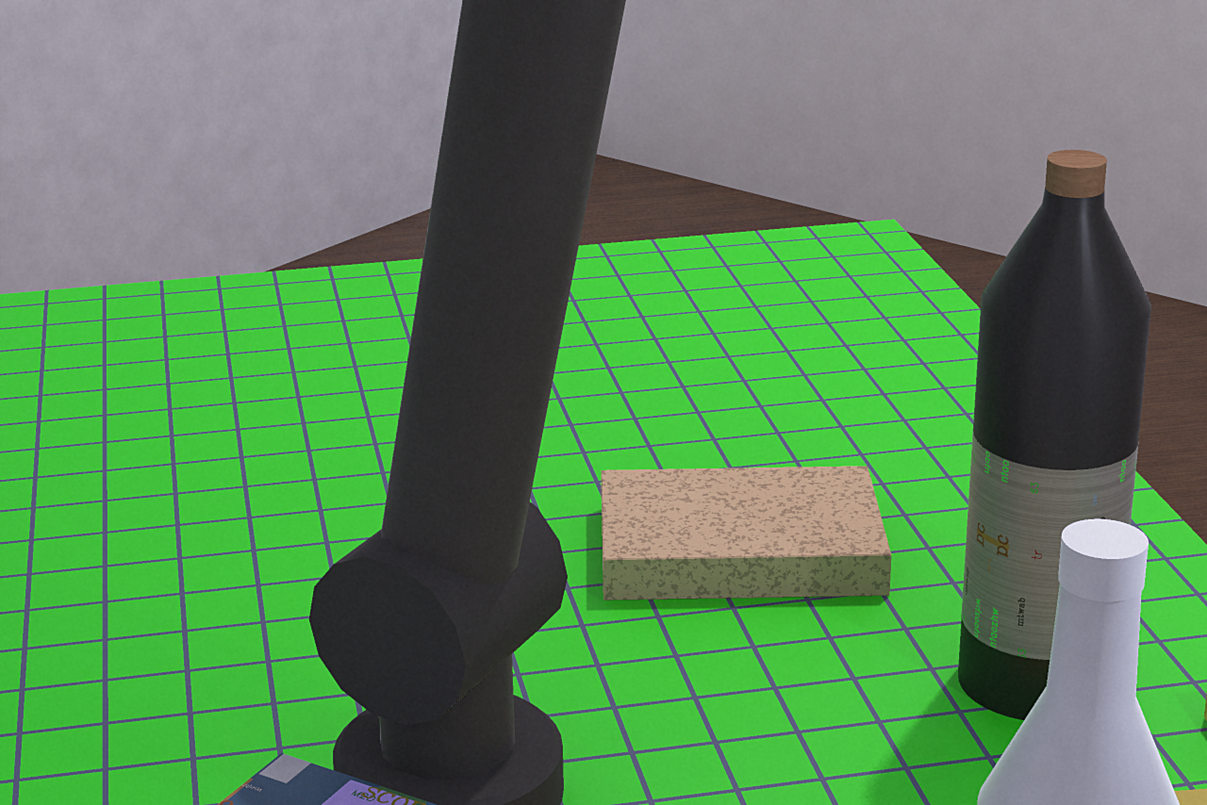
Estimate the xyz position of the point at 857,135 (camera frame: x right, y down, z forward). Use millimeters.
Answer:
(488, -513, 4276)

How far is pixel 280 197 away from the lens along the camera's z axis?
410.7 cm

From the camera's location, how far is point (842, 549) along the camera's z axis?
1.35 m

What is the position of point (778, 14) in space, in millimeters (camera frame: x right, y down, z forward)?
(338, -749, 4304)

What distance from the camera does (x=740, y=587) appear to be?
1356mm

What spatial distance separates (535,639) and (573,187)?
16.23 inches

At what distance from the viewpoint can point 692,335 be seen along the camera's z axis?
1737mm

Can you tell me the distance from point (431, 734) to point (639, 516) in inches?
12.52

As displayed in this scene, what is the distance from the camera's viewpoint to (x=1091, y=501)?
1174mm

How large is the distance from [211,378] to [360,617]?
0.63 metres

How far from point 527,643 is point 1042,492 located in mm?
324

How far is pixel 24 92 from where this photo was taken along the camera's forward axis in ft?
11.83

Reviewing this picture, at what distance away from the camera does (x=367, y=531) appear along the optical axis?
56.91 inches

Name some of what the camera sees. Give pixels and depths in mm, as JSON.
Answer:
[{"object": "box", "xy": [742, 533], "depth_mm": 1373}]

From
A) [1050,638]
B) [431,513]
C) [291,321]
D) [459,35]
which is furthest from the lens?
[291,321]

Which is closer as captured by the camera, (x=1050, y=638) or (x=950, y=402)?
(x=1050, y=638)

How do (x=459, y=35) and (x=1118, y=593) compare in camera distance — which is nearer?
(x=1118, y=593)

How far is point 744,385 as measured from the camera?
5.411 ft
